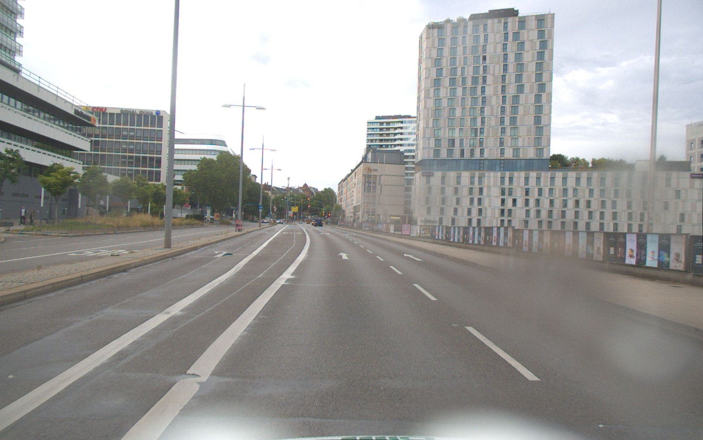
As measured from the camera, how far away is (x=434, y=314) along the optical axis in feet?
33.9

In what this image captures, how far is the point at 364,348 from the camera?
7.43 m

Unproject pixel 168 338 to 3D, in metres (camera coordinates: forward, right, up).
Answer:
(7.88, -2.52, -1.55)

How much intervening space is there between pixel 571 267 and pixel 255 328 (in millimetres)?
14941

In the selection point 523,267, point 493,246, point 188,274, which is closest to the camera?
point 188,274

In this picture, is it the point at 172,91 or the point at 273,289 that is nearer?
the point at 273,289

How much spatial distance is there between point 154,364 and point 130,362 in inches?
12.3

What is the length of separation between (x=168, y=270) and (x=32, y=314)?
888cm

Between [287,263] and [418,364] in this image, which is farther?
[287,263]

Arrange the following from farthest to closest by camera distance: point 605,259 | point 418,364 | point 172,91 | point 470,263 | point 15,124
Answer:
1. point 15,124
2. point 172,91
3. point 470,263
4. point 605,259
5. point 418,364

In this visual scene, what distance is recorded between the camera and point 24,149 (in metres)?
79.5

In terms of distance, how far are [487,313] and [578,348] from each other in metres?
3.03

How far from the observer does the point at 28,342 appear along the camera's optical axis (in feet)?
24.8

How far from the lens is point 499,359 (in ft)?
23.2

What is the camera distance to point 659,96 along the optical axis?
55.8ft

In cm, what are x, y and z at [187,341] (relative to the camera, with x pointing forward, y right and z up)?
(762, -219, -153)

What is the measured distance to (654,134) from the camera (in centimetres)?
1696

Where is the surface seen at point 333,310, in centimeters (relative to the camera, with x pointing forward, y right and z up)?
(1052, -42, -159)

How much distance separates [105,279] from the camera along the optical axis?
15191 millimetres

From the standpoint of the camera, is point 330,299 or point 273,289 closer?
point 330,299

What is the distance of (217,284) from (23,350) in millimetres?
7535

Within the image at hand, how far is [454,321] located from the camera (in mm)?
9662

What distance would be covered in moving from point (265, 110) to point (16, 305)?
52398mm
